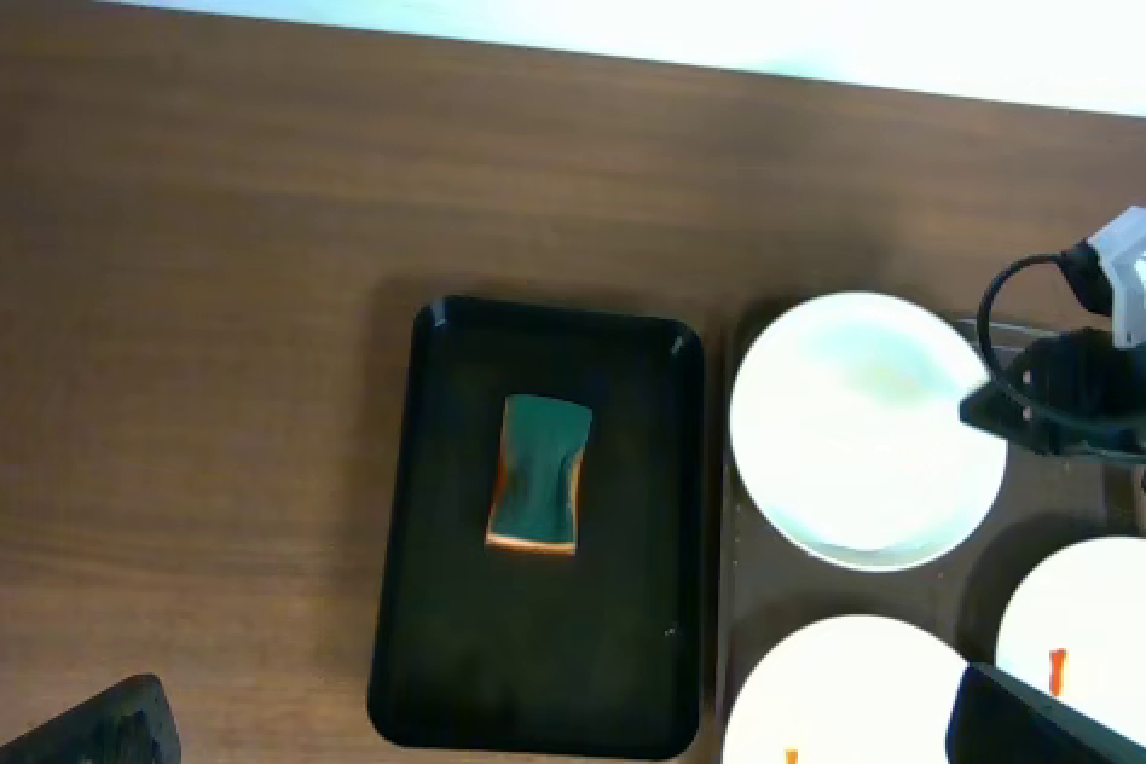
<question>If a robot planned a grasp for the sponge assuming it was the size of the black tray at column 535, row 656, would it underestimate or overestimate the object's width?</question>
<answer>Overestimate.</answer>
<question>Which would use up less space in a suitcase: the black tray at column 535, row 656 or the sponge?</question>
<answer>The sponge.</answer>
